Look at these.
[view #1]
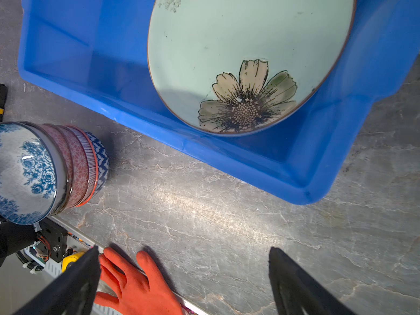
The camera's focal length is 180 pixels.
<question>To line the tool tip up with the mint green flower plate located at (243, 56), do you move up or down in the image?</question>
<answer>up</answer>
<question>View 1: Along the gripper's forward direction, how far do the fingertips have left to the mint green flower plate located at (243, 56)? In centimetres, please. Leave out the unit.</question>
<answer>15.5</answer>
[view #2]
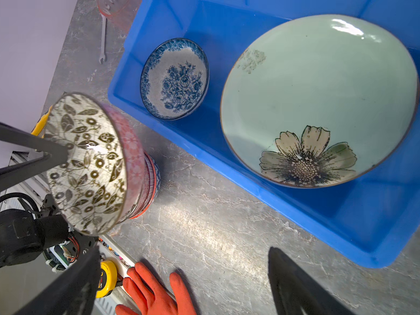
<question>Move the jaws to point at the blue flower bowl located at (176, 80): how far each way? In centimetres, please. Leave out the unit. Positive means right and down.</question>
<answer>(-1.0, -5.5)</answer>
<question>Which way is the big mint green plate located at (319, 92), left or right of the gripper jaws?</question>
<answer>right</answer>
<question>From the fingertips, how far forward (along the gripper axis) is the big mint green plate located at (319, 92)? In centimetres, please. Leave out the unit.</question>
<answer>17.1</answer>
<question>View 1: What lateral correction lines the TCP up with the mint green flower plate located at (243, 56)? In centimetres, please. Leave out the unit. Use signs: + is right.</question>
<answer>+6.6</answer>
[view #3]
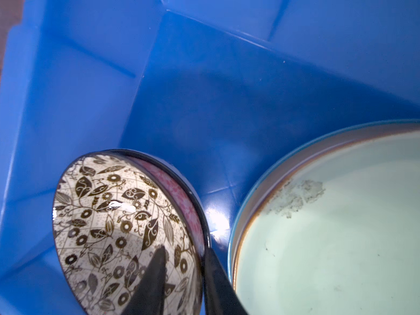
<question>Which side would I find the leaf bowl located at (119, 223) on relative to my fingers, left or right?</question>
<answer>left</answer>
